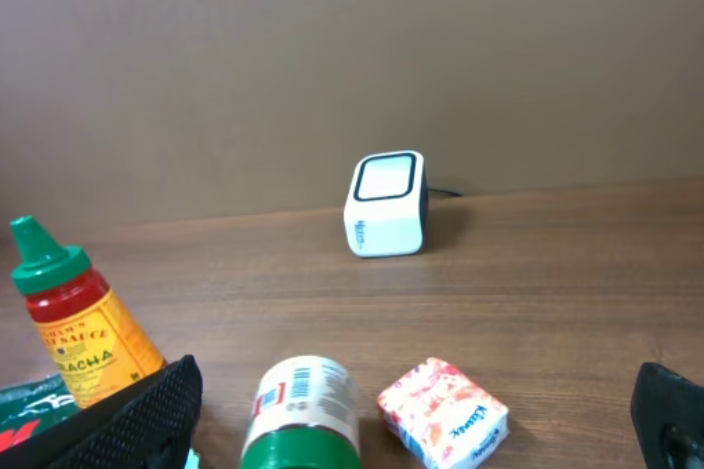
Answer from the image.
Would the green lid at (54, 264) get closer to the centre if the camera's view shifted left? yes
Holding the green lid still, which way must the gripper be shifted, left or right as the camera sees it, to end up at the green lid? left
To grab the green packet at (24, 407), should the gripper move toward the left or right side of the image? left
